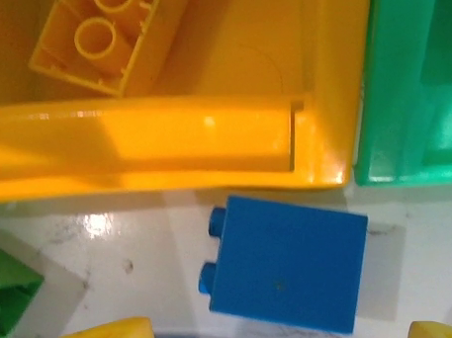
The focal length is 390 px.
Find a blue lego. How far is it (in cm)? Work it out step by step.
Location: (289, 266)
Opposite edges: (219, 254), (360, 275)
Size in pixels = sqrt((360 - 219)**2 + (275 - 254)**2) = 143 px
Physical size ~ 3.8 cm
Distance from the camera = focal length * physical size / size in pixels = 390 * 3.8 / 143 = 10.4 cm
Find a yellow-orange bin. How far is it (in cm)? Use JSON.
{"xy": [271, 43], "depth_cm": 14.0}
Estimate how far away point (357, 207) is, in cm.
13.5
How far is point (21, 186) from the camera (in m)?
0.106
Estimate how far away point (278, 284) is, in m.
0.102
